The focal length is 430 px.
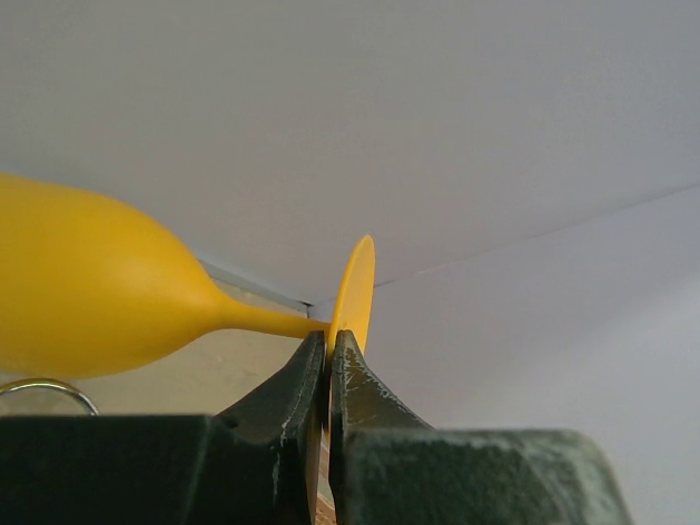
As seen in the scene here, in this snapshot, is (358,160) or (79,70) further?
(358,160)

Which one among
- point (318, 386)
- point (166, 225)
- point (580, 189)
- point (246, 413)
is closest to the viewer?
point (246, 413)

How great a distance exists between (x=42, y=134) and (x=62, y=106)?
2.13 inches

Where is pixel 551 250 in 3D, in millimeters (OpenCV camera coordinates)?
(394, -23, 838)

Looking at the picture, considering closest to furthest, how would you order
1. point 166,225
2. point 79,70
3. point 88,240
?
point 88,240 < point 79,70 < point 166,225

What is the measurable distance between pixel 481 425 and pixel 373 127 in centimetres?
52.4

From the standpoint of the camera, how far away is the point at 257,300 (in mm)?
856

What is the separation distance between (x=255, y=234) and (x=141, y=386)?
11.17 inches

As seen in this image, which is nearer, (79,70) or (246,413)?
(246,413)

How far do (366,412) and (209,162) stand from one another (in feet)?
1.72

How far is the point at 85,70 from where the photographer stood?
0.41 meters

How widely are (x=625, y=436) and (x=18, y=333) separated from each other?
2.780ft

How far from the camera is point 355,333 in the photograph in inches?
6.77

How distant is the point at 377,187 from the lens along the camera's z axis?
643 mm

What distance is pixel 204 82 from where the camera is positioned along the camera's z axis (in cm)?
43.7

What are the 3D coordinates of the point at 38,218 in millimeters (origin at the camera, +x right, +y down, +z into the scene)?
(-109, -15, 151)

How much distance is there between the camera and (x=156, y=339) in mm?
160

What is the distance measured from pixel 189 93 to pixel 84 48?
0.10 meters

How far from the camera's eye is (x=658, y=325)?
0.72 metres

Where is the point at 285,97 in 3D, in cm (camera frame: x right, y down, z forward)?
(-7.0, -17.8, 46.8)

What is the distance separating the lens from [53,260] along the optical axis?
0.475 ft

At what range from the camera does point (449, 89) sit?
48.4 centimetres

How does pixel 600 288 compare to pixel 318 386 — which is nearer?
pixel 318 386
